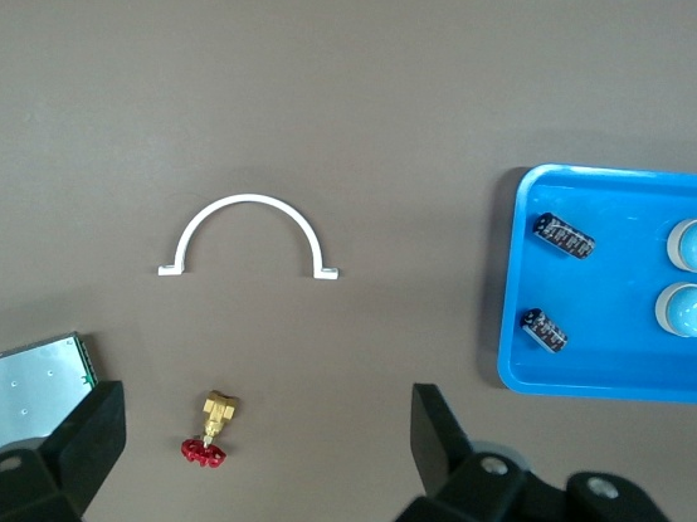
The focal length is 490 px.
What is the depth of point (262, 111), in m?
0.55
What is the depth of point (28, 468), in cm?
10.3
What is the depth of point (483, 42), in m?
0.55
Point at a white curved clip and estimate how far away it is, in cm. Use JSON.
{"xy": [321, 273], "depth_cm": 54.0}
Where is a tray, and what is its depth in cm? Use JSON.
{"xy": [619, 355], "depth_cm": 58.3}
